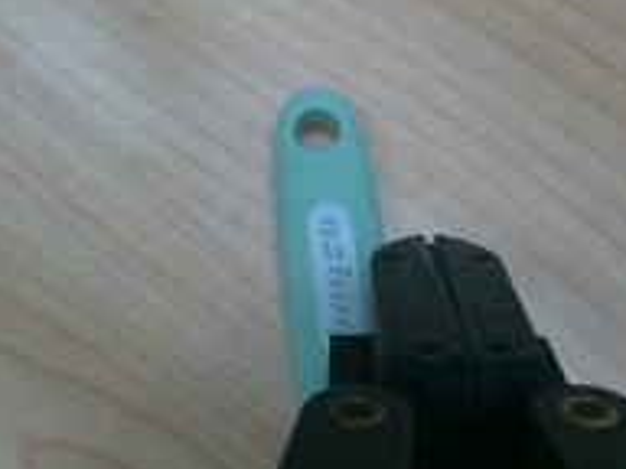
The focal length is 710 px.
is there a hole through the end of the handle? Yes, there's a round hole near its tip.
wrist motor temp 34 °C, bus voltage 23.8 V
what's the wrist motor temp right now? The wrist motor is at 34 °C.
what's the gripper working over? A light surface with a wood grain pattern.
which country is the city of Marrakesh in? Morocco
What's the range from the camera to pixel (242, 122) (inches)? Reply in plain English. I'd estimate 5.1 inches.
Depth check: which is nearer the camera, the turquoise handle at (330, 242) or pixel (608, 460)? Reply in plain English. Should be pixel (608, 460).
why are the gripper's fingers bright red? They aren't red, the gripper's fingers are black.
